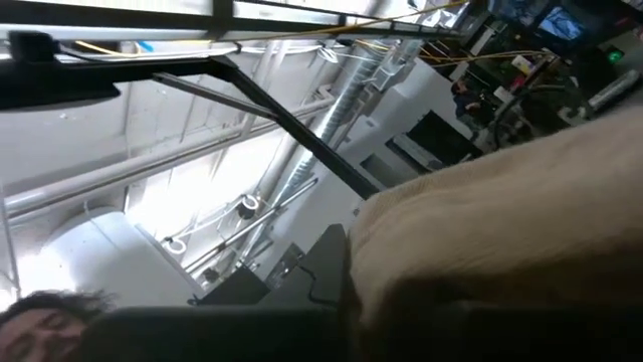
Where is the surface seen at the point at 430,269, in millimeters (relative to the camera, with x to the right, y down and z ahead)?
(23, 18, 67)

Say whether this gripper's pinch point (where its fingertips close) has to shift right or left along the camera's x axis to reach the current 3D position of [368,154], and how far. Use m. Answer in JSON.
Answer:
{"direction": "right", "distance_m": 0.835}

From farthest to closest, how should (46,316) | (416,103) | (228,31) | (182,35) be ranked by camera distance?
(416,103) → (228,31) → (182,35) → (46,316)

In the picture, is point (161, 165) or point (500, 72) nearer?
point (161, 165)

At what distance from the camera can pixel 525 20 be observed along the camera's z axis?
109.7 centimetres

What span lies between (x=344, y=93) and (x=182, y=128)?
8.509 feet

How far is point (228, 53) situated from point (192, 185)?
163.5cm

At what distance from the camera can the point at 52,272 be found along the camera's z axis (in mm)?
2432

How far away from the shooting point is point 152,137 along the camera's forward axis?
2984 mm

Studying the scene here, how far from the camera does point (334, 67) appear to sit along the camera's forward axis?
4.791m

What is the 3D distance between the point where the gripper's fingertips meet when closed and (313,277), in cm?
4.1

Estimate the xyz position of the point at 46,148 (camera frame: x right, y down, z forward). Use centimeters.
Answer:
(-185.9, -24.4, 221.2)

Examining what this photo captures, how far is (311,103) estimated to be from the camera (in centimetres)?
482.9

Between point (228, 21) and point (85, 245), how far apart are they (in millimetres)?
2307

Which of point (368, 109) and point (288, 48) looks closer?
point (288, 48)

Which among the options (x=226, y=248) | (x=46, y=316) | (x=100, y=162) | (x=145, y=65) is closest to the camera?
(x=46, y=316)

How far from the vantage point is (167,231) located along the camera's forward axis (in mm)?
3999

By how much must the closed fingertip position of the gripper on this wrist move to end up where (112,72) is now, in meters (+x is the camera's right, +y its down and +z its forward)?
(-0.413, -0.235, 0.521)

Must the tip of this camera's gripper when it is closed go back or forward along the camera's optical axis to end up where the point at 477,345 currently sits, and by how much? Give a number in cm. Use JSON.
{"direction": "back", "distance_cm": 7.1}

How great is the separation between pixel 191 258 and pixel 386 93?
12.991ft

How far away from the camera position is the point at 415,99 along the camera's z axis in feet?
17.366

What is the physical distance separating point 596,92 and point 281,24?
58.56 inches

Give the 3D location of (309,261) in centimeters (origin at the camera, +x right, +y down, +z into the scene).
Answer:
(-0.2, 1.8, 7.6)

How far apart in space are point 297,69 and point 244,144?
44.53 inches

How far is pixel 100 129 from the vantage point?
8.119ft

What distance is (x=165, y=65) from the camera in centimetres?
73.6

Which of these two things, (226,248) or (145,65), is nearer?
(145,65)
